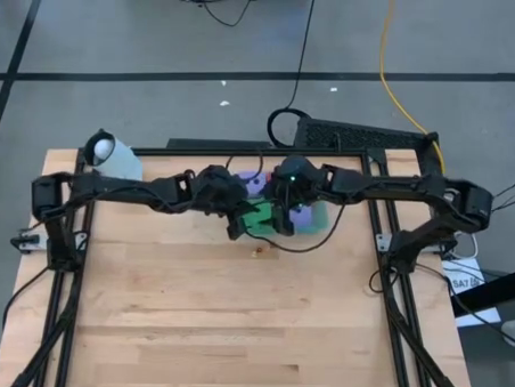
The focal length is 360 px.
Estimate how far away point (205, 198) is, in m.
0.820
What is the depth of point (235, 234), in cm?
86.7
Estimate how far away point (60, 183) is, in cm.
73.3
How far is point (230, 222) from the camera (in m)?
0.881
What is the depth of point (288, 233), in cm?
89.3
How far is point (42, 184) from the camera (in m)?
0.702
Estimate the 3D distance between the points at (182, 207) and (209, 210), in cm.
8.6
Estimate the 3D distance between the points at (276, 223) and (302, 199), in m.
0.085
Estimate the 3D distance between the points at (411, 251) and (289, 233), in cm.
29.7
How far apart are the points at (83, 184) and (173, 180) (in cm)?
19.7
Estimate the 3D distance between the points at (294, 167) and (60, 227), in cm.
53.3
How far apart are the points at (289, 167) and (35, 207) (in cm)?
52.7
